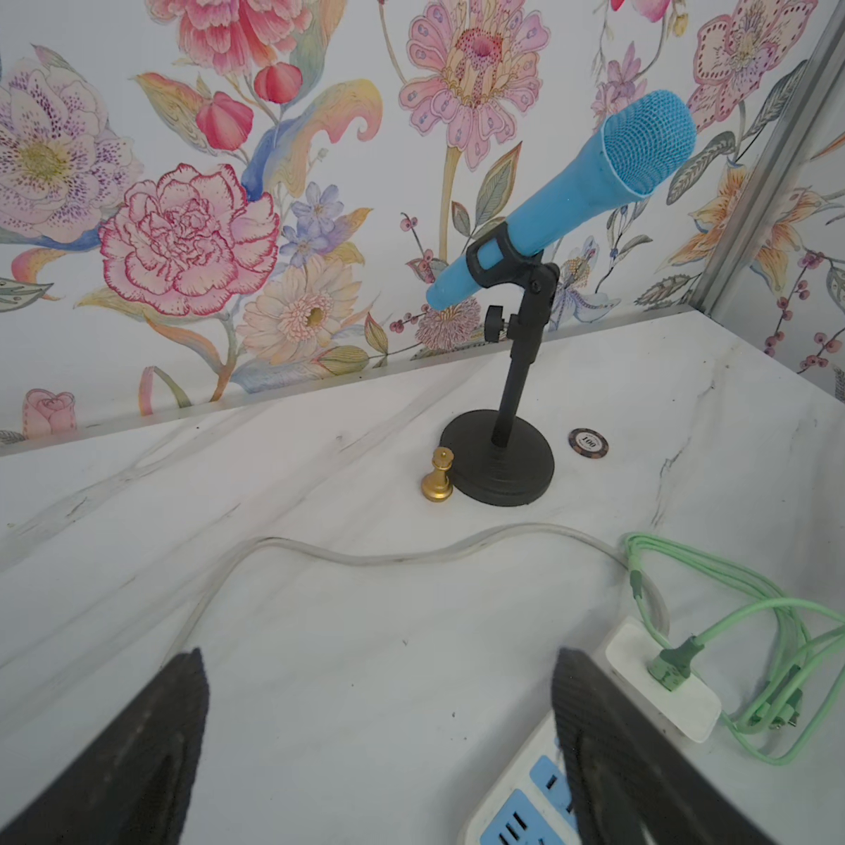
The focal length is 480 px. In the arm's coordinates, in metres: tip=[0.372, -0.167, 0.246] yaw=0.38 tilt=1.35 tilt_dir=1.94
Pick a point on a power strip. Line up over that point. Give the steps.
Power strip: pixel (522, 814)
Spot straight below the gripper: below the image
Gap right in the image: about 0.087 m
Gap up in the image: about 0.024 m
Image right, in the arm's axes = (cos(yaw), sin(yaw)) = (cos(0.38), sin(0.38)) = (0.929, 0.371)
Image up, in the arm's axes = (-sin(yaw), cos(yaw)) = (-0.371, 0.929)
Move = gap right * image right + gap up * image up = 0.087 * (0.929, 0.371) + 0.024 * (-0.371, 0.929) = (0.072, 0.055) m
New position = tip + move = (0.372, -0.167) + (0.072, 0.055) = (0.444, -0.112) m
Distance to move = sqrt(0.072^2 + 0.055^2) = 0.091 m
Already lined up (within 0.02 m)? 0.091 >= 0.02, so no
